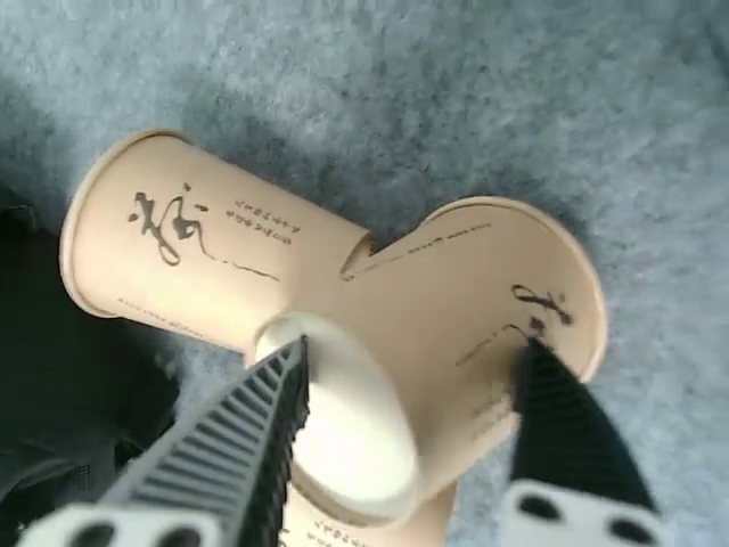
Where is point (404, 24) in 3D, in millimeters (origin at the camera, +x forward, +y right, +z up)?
(170, 14, 83)

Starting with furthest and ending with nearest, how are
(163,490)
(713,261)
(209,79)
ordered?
(209,79)
(713,261)
(163,490)

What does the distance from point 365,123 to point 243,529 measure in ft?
0.470

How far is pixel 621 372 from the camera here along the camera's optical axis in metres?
0.179

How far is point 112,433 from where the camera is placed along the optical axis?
0.803 feet

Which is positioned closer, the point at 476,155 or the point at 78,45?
the point at 476,155

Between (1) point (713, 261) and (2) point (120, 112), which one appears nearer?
(1) point (713, 261)

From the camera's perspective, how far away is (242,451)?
0.090 m

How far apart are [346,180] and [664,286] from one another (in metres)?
0.113

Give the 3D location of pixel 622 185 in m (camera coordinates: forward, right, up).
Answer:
(0.162, 0.082, 0.028)

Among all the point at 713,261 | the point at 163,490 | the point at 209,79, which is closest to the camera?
the point at 163,490

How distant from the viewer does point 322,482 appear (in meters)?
0.145

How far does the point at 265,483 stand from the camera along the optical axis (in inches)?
3.46

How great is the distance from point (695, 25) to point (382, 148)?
99 mm

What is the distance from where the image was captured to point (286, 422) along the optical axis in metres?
0.104

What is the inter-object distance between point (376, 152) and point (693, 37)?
0.100m

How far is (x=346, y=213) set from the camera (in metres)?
0.197

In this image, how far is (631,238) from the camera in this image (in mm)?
166

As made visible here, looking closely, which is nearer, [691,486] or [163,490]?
[163,490]

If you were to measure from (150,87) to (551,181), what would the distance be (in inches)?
6.35

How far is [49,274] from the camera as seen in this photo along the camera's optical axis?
26.5cm

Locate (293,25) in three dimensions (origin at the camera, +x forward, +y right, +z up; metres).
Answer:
(0.183, -0.024, 0.088)

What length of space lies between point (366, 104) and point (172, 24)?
8.5 cm
